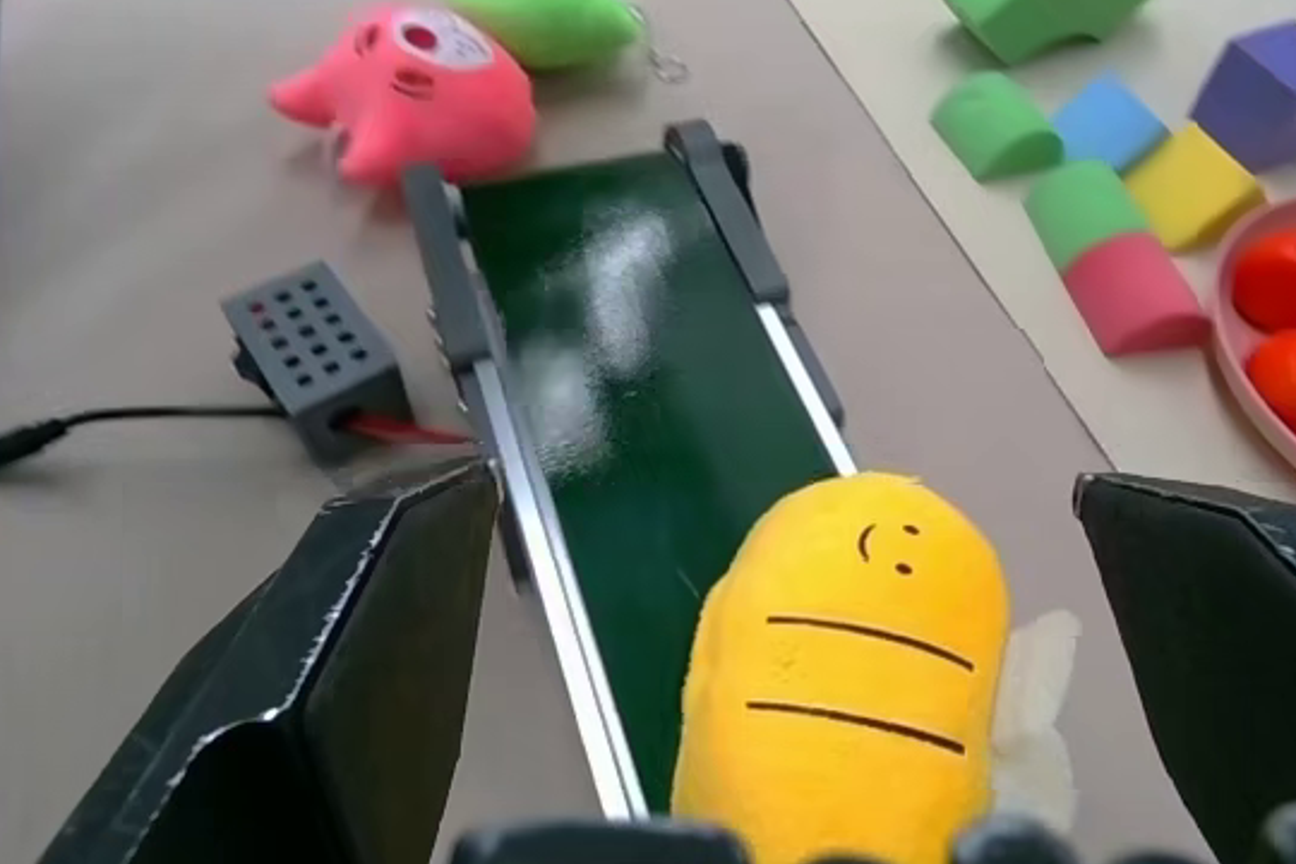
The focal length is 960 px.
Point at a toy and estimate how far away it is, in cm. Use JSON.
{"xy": [418, 90], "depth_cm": 37.6}
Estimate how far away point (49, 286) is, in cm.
36.3
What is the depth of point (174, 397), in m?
0.338
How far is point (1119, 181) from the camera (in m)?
0.421
